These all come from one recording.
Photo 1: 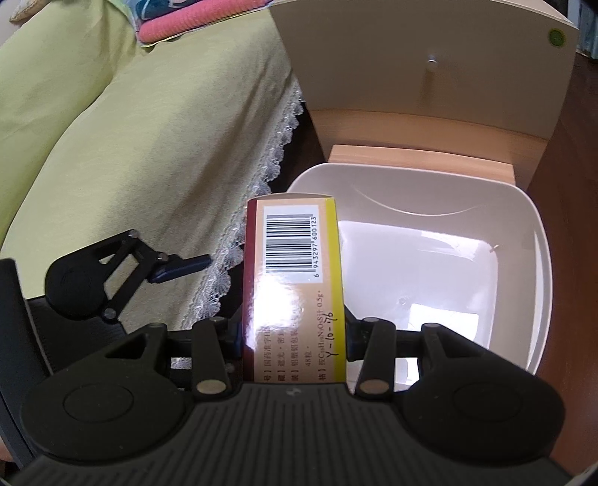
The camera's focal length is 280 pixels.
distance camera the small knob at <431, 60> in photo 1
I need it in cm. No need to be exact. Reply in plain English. 26 cm, roughly.
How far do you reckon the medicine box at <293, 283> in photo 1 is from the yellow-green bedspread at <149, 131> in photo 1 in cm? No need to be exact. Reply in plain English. Roughly 35 cm in a straight line.
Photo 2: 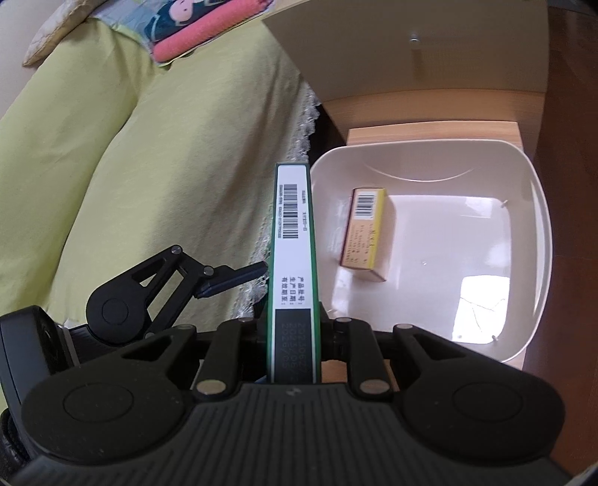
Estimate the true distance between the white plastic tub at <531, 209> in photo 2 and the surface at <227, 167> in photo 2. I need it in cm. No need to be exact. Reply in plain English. approx 46 cm
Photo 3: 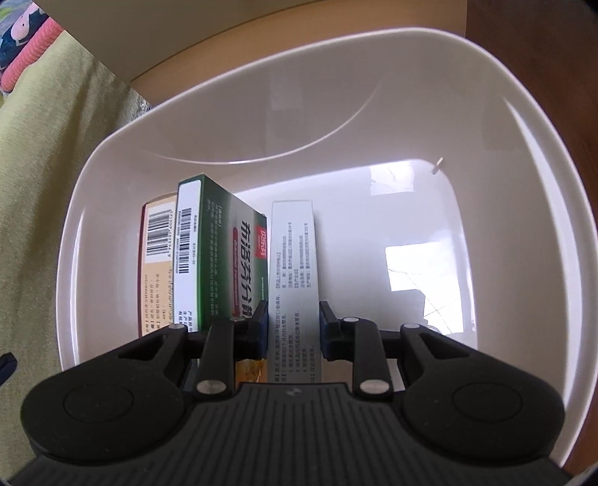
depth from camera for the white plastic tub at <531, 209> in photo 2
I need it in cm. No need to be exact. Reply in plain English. The depth is 22 cm.
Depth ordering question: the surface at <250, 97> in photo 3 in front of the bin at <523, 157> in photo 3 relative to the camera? no
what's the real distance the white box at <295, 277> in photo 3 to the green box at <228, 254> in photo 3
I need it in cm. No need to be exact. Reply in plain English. 4 cm or so.
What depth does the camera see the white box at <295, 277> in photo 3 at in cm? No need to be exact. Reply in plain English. Around 15 cm.
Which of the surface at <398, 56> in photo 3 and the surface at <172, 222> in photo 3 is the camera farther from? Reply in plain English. The surface at <172, 222> in photo 3 is further away.
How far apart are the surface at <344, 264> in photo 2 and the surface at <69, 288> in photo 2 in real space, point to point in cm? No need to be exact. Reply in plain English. Somewhere around 60 cm.
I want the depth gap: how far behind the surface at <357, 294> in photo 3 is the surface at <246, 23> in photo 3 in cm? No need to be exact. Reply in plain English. 3 cm, approximately.
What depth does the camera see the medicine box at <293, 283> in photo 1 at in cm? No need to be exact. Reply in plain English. That's 11 cm.
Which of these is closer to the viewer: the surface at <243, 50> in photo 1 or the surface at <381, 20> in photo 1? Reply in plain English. The nearer one is the surface at <381, 20> in photo 1.
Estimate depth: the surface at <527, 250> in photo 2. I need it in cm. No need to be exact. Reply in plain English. Approximately 23 cm.
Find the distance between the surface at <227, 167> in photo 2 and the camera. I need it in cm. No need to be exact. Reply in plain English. 47 cm from the camera.
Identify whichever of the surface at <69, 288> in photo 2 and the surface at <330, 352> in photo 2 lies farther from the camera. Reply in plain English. I'd go with the surface at <69, 288> in photo 2.
